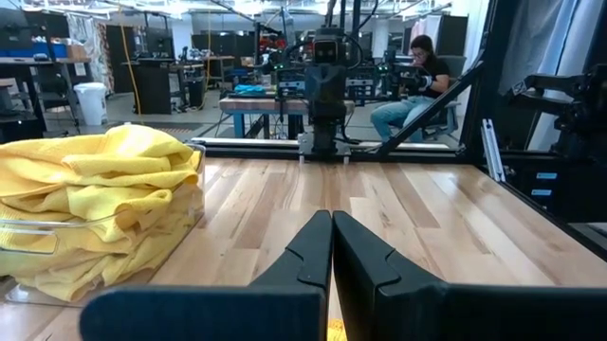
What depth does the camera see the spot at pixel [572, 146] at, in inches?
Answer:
roughly 28.8 inches
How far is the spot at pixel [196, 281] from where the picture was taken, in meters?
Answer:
roughly 0.358 meters
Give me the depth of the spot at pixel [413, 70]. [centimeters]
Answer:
roughly 202.7 centimeters
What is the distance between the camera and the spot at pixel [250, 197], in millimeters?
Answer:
roughly 570 millimeters
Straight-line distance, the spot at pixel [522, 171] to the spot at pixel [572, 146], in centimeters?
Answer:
roughly 13.0 centimeters
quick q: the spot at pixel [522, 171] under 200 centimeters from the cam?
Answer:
yep
